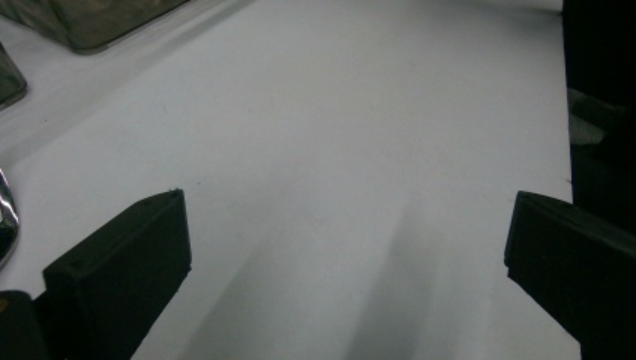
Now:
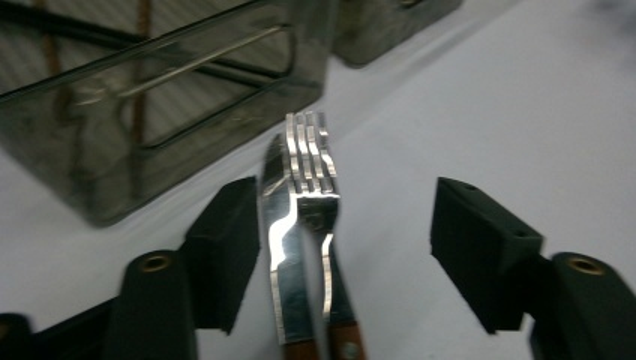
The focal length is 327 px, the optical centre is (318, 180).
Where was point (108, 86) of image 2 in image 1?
out of view
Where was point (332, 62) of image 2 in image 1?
[50, 50]
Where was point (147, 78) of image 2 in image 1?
out of view
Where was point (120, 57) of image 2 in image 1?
out of view
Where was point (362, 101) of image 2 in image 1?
[89, 93]
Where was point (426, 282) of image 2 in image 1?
hidden
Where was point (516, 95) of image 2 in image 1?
[294, 60]
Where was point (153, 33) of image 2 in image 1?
out of view
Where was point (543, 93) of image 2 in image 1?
[324, 55]
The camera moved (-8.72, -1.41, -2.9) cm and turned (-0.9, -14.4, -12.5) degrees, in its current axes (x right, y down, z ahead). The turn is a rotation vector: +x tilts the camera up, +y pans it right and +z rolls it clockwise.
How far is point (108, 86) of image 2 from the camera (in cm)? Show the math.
In image 1: out of view, so can't triangulate
Depth ≈ 10.5 cm
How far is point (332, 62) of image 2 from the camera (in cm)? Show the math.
In image 1: (50, 50)
Lens distortion: small
Corrected for the turn = (50, 50) rotated by (0.9, 14.4, 12.5) degrees = (193, 23)
Parallax in x = 193 − 332 = -139 px
Pixels from centre = 193 − 318 = -125 px
Depth = (focal length × move right − pixels from centre × move ahead) / parallax = (327 × (-8.72) − (-125) × (-2.9)) / (-139) = (-2851.44 − 362.5) / (-139) = -3213.94 / (-139) = 23.1 cm
